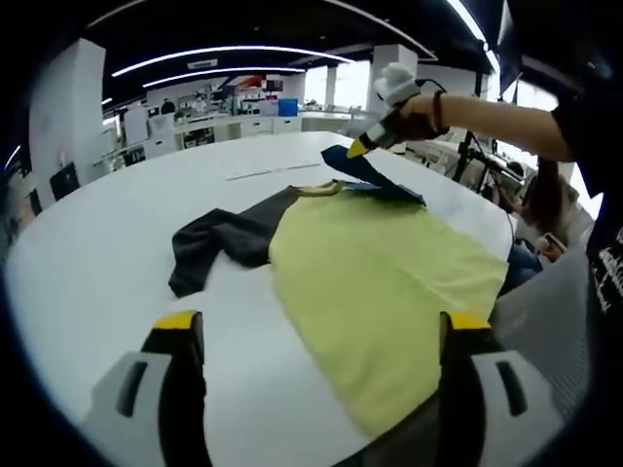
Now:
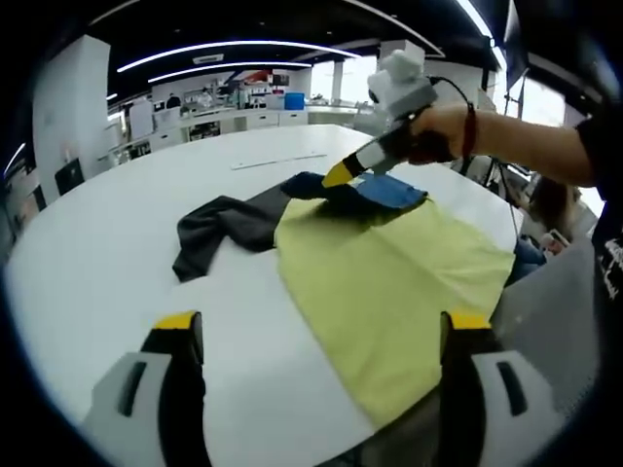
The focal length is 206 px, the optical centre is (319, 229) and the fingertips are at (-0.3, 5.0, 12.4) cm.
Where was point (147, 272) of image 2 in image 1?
[143, 287]
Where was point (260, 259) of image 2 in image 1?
[255, 274]
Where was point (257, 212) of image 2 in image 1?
[251, 225]
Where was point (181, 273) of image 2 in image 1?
[177, 288]
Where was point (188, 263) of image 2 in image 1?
[183, 278]
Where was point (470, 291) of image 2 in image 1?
[463, 302]
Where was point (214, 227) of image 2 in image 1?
[209, 241]
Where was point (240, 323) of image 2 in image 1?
[237, 338]
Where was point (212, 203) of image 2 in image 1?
[206, 217]
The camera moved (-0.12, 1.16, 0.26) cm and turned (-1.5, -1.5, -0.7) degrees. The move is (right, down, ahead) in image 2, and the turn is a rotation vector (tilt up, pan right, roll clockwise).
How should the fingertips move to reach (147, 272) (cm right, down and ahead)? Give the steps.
Match in image 1: (143, 287)
Lens distortion: too large to triangulate
Depth by eye ≈ 20.5 cm
Right of the camera ≈ -23.7 cm
Down from the camera ≈ 5.9 cm
Offset = (right, down, depth) − fingertips = (-23.7, 5.9, 20.5) − (-0.3, 5.0, 12.4) = (-23.4, 0.9, 8.1) cm
Between the fingers? no
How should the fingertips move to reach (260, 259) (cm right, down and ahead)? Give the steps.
Match in image 1: (255, 274)
Lens distortion: small
Without the rotation = (255, 274) rotated by (1.5, 1.5, 0.7) degrees = (261, 267)
Disparity in y = 267 − 259 = 8 px, too small to triangulate
Depth by eye ≈ 25.1 cm
Right of the camera ≈ -7.5 cm
Down from the camera ≈ 3.7 cm
Offset = (right, down, depth) − fingertips = (-7.5, 3.7, 25.1) − (-0.3, 5.0, 12.4) = (-7.2, -1.3, 12.7) cm
Between the fingers? no
